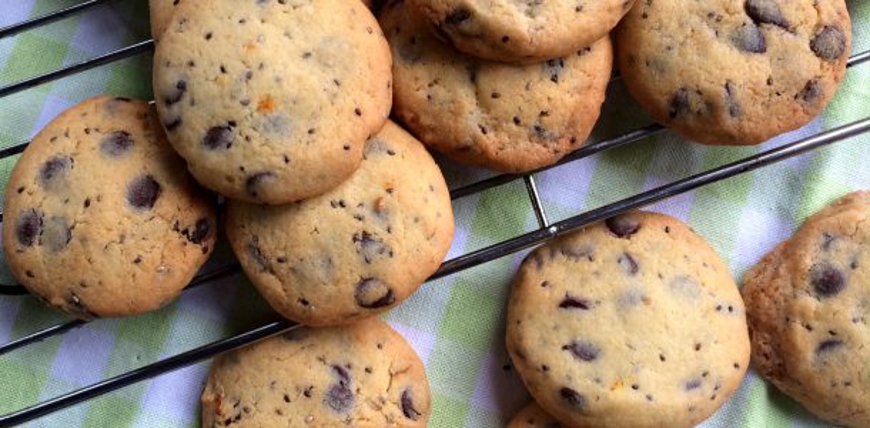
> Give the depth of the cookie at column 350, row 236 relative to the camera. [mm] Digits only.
358
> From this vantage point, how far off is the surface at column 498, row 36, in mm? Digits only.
350
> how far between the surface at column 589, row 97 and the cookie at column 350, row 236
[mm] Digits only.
79
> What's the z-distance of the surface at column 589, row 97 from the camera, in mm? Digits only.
373
